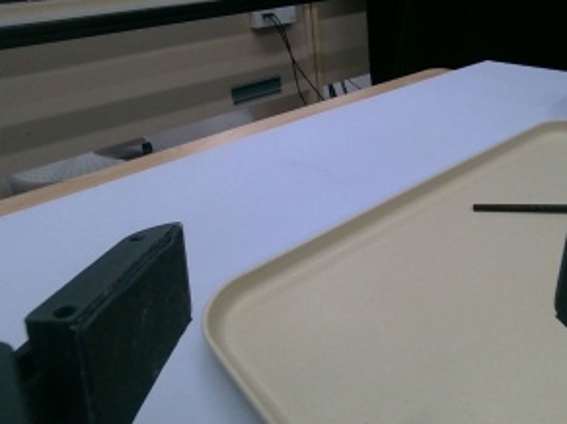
Input: Does the camera see the beige tray located at (402, 304) at a greater distance than pixel (238, 86)? Answer yes or no.
Output: No
Input: From the camera's viewpoint, is pixel (382, 282) closer in than pixel (90, 244)? Answer yes or no.
Output: Yes
Input: Tell me how far into the scene pixel (170, 69) sits, measured from the camera. I need it in m. Answer in a sentence.
Output: I'd say 1.387m.
